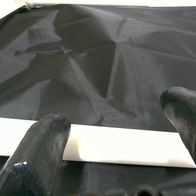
Give me the direct distance from the surface at x=97, y=174 to the leg at x=124, y=149. Round it. Reply in plain English. Answer: Just about 3 centimeters.
Is the surface at x=97, y=174 at a shallower depth than the surface at x=123, y=107? Answer yes or no. Answer: yes
So how far away from us is the leg at x=124, y=149 in this picture? Round it. Reply in plain English. Answer: It's 13 centimeters away.
Report the depth value at the surface at x=25, y=50. Round it. Reply in plain English. Answer: Depth: 25 centimeters.
How far is the surface at x=25, y=50 located from the surface at x=123, y=107? Round it. Reply in plain English. Answer: Looks like 18 centimeters.
Is the surface at x=55, y=91 less than 9 centimeters away from where the picture was taken? Answer yes or no. Answer: no
